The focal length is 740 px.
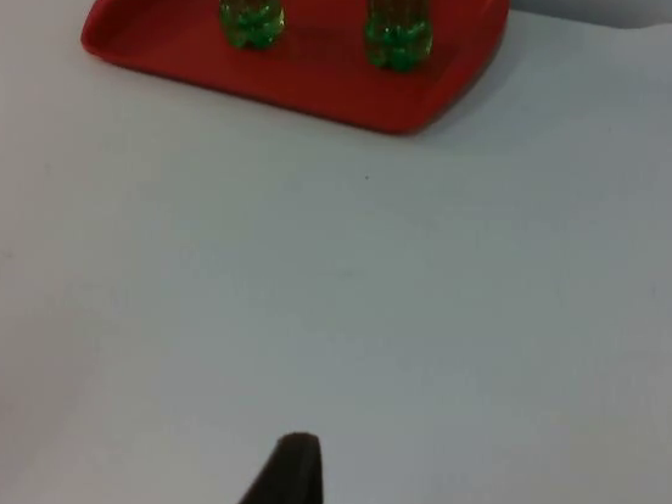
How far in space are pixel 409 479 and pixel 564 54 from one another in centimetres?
43.7

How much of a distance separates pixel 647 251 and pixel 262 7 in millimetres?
398

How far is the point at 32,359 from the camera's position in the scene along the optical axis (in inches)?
19.22

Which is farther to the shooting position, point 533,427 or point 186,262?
point 186,262

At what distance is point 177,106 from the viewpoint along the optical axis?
2.174 ft

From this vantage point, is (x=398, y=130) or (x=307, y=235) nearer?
(x=307, y=235)

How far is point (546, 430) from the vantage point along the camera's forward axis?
0.42 m

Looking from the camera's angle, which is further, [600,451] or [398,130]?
[398,130]

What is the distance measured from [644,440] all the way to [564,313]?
96 millimetres

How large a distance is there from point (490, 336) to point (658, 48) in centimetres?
36.4

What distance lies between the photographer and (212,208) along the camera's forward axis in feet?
1.88

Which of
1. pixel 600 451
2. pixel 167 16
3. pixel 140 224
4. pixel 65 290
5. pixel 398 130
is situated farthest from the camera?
pixel 167 16

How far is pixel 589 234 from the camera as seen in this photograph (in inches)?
20.69

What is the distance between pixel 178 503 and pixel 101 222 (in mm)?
244

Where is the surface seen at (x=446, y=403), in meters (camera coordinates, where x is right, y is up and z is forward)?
(0.066, -0.091, 0.441)

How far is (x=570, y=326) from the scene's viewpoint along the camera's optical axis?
47.3 cm

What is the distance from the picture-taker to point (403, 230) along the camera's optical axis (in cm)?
54.1

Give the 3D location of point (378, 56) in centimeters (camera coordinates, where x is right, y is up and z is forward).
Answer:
(3.8, 17.4, 67.0)

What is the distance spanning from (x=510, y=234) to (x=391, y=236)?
0.09 meters

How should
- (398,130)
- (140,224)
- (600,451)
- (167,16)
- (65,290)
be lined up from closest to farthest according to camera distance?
1. (600,451)
2. (65,290)
3. (140,224)
4. (398,130)
5. (167,16)

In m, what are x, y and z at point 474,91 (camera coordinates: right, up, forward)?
(0.120, 0.139, 0.648)

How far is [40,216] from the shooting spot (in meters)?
0.58

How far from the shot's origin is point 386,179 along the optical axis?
22.83 inches
